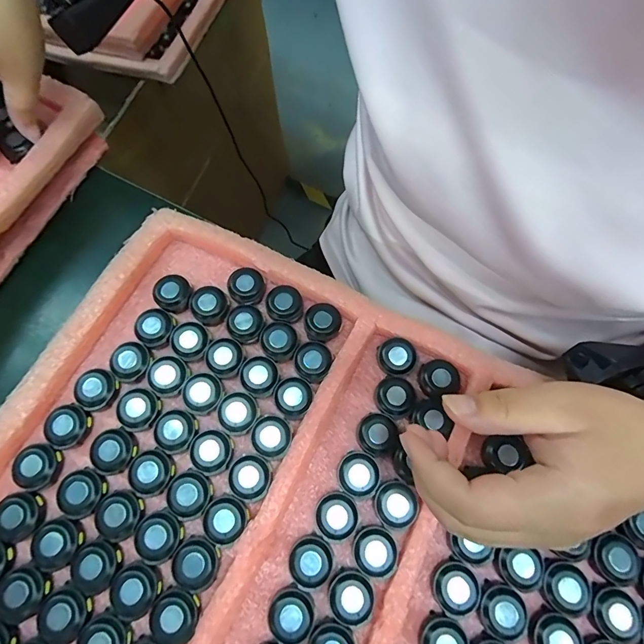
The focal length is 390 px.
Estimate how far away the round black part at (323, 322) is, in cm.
30.6
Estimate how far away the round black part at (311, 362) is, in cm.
29.5
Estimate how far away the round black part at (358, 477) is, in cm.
27.1
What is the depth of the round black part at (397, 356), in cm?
29.8
